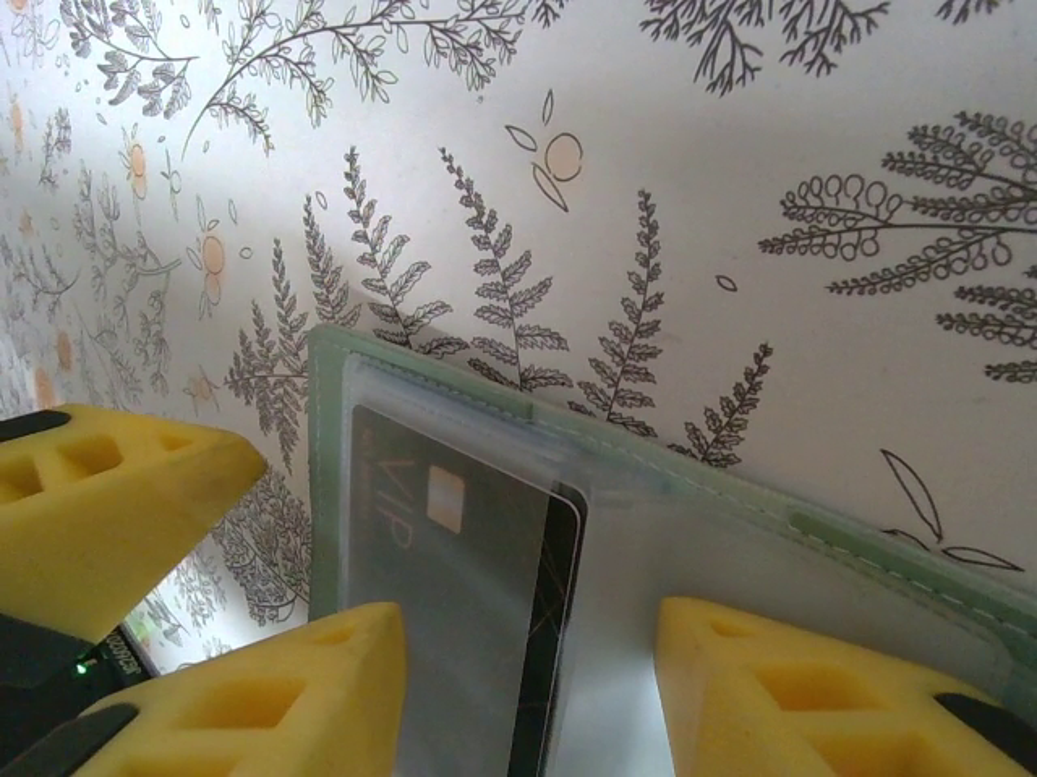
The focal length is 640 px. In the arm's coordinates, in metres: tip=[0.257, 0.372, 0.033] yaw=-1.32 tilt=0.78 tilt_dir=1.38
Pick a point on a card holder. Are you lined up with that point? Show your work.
Card holder: at (674, 526)
Going straight down, the gripper lands at: (585, 596)
Offset right in the picture ≈ 0.014 m
Offset up in the picture ≈ 0.014 m
Picture right, in the arm's axes = (cos(yaw), sin(yaw)) = (cos(-1.32), sin(-1.32)) = (0.248, -0.969)
Picture up, in the arm's axes = (-sin(yaw), cos(yaw)) = (0.969, 0.248)
Move = offset right * picture right + offset up * picture up = 0.014 * (0.248, -0.969) + 0.014 * (0.969, 0.248) = (0.017, -0.010) m
Goal = tip + move = (0.257, 0.372) + (0.017, -0.010) = (0.274, 0.362) m
Distance to move = sqrt(0.017^2 + (-0.010)^2) = 0.01972 m
Lined up (within 0.02 m)? 0.01972 < 0.02, so yes
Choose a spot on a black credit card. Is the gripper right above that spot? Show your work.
Black credit card: at (456, 541)
Going straight down, the gripper lands at: (585, 596)
Offset right in the picture ≈ -0.029 m
Offset up in the picture ≈ 0.003 m
Picture right, in the arm's axes = (cos(yaw), sin(yaw)) = (cos(-1.32), sin(-1.32)) = (0.248, -0.969)
Picture up, in the arm's axes = (-sin(yaw), cos(yaw)) = (0.969, 0.248)
Move = offset right * picture right + offset up * picture up = -0.029 * (0.248, -0.969) + 0.003 * (0.969, 0.248) = (-0.004, 0.029) m
Goal = tip + move = (0.257, 0.372) + (-0.004, 0.029) = (0.253, 0.401) m
Distance to move = sqrt((-0.004)^2 + 0.029^2) = 0.029 m
Lined up (within 0.02 m)? 0.029 >= 0.02, so no
